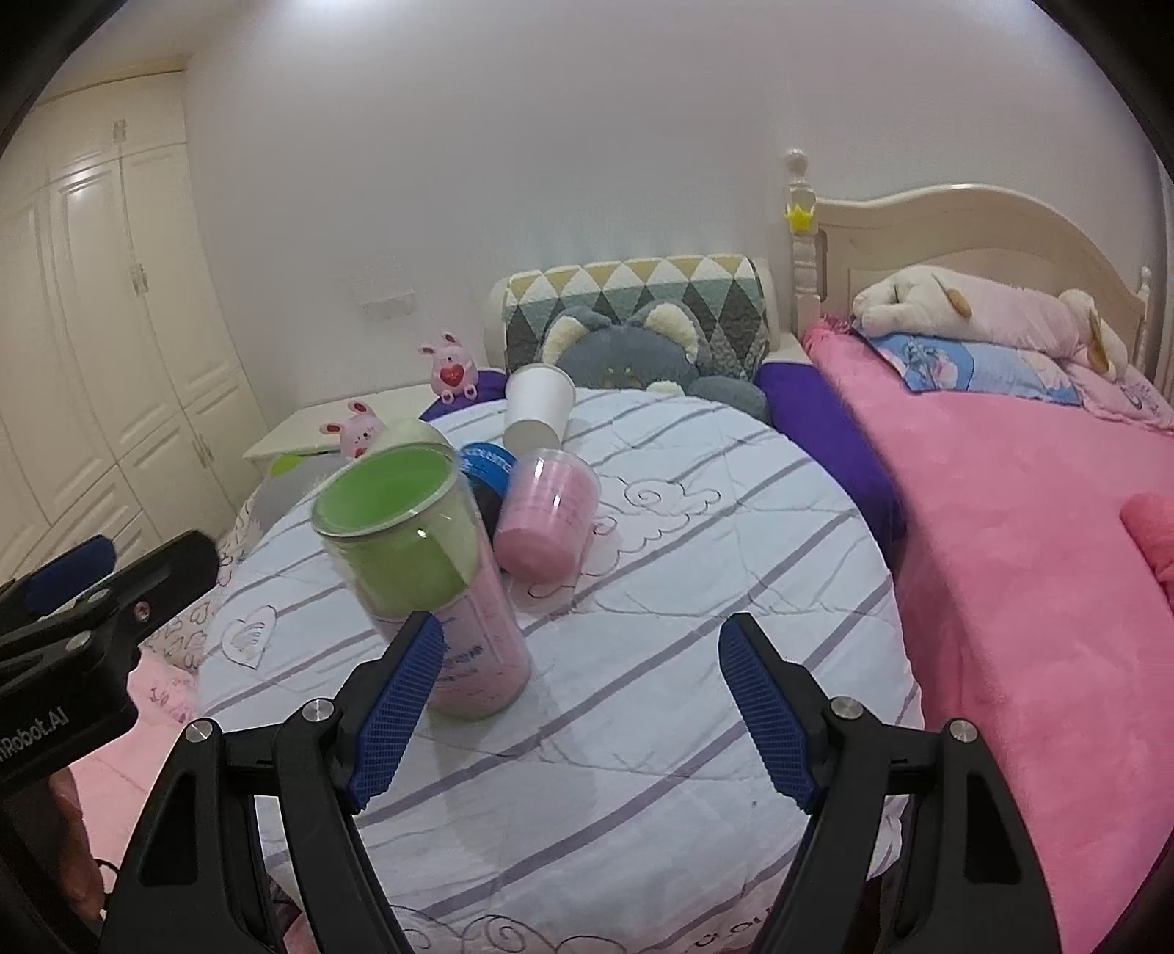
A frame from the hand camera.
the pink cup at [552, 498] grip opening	5.8 cm
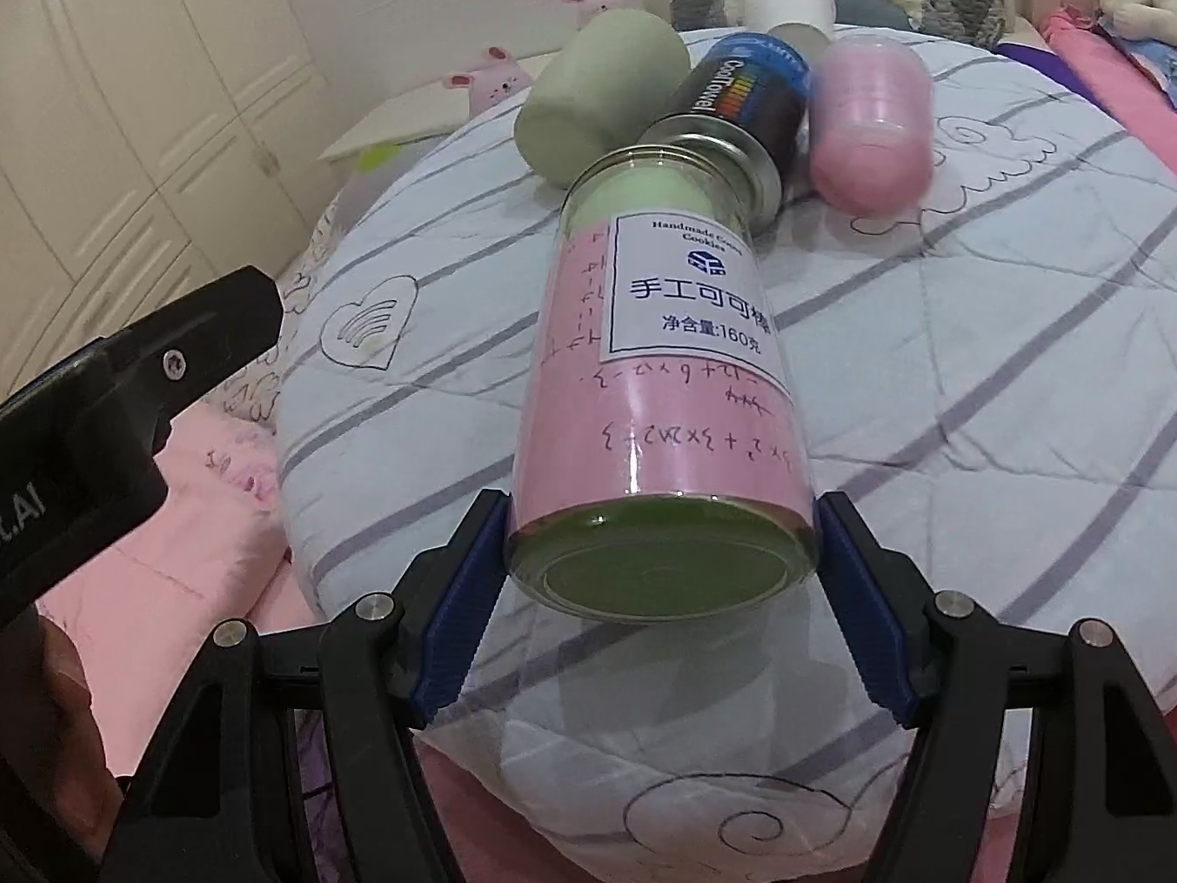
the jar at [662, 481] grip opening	5.4 cm
